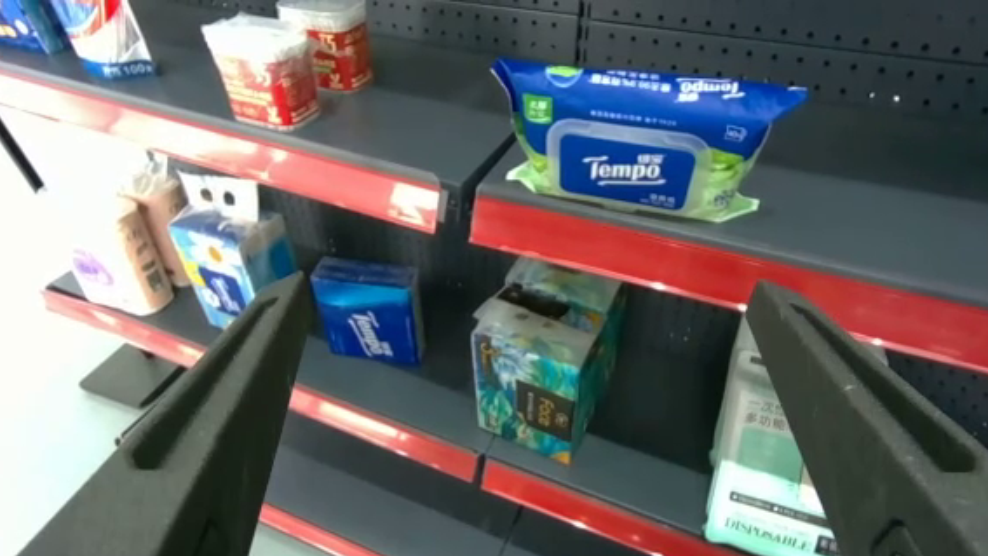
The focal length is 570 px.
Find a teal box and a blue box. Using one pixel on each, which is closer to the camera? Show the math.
Teal box: at (544, 365), depth ≈ 58.3 cm
Blue box: at (368, 314), depth ≈ 72.3 cm
Depths: 58.3 < 72.3
Closer to the camera: teal box
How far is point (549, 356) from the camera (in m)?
0.58
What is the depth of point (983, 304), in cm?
35.1
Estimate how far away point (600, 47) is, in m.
0.60
